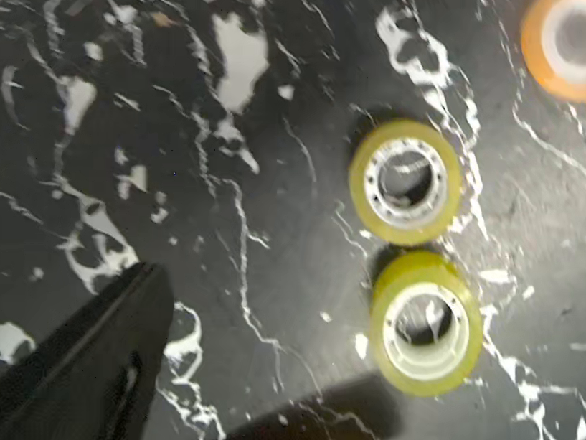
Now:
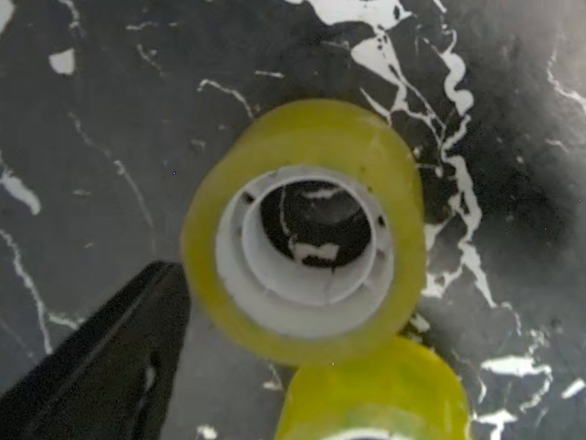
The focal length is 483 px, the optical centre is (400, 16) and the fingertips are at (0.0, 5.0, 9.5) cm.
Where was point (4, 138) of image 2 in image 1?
[247, 129]
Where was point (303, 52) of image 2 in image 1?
[402, 96]
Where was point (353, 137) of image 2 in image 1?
[429, 131]
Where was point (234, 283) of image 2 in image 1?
[372, 202]
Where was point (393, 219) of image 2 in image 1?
[446, 175]
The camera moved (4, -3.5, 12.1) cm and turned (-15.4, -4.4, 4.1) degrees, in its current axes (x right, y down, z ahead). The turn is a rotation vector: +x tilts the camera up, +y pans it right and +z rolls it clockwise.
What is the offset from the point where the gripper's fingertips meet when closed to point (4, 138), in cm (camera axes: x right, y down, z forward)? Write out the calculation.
Same point in image 1: (247, 129)
Lens distortion: small
Corrected for the turn = (247, 129) rotated by (15.4, 4.4, -4.1) degrees = (294, 5)
Shift in x = 294 - 4 = 290 px
Pixels from centre = 294 - 400 = -106 px
Depth = (focal length * move right - pixels from centre * move ahead) / shift = (483 * 4 - (-106) * 12.1) / 290 = (1932 - (-1282.6)) / 290 = 3214.6 / 290 = 11.1 cm
Right of the camera ≈ -9.1 cm
Down from the camera ≈ 2.6 cm
Offset = (right, down, depth) - fingertips = (-9.1, 2.6, 11.1) - (0.0, 5.0, 9.5) = (-9.1, -2.4, 1.6) cm
Between the fingers? no
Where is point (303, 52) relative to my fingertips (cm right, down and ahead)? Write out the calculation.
Same point in image 1: (402, 96)
Lens distortion: small
Corrected for the turn = (402, 96) rotated by (15.4, 4.4, -4.1) degrees = (440, -36)
Shift in x = 440 - 303 = 137 px
Pixels from centre = 440 - 400 = 40 px
Depth = (focal length * move right - pixels from centre * move ahead) / shift = (483 * 4 - 40 * 12.1) / 137 = (1932 - 484) / 137 = 1448 / 137 = 10.6 cm
Right of the camera = (x - centre x) * depth / focal length = (303 - 400) * 10.6 / 483 = -2.1 cm
Down from the camera = (y - centre y) * depth / focal length = (52 - 16) * 10.6 / 483 = 0.8 cm
Offset = (right, down, depth) - fingertips = (-2.1, 0.8, 10.6) - (0.0, 5.0, 9.5) = (-2.1, -4.2, 1.1) cm
Between the fingers? no
